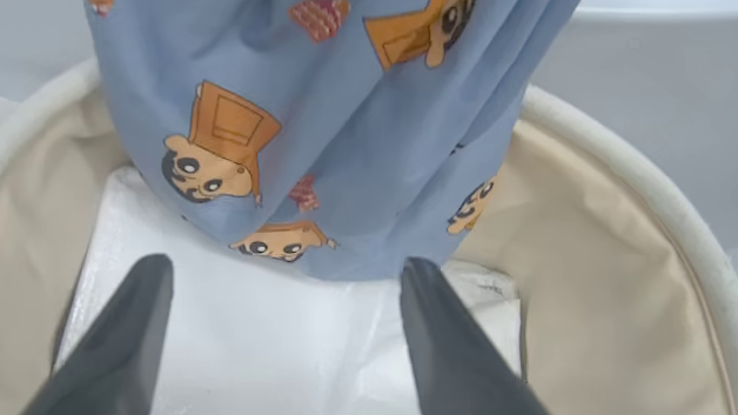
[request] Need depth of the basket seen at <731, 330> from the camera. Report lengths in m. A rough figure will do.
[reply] about 0.21 meters
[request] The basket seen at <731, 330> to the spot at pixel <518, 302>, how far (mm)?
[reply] about 121 millimeters
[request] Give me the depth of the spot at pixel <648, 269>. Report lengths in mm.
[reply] about 245 millimeters
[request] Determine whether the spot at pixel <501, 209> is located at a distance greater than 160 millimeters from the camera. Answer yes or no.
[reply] yes
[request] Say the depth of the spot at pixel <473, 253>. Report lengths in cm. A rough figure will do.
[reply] about 34 centimeters
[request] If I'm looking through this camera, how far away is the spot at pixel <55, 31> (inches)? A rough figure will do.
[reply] about 10 inches
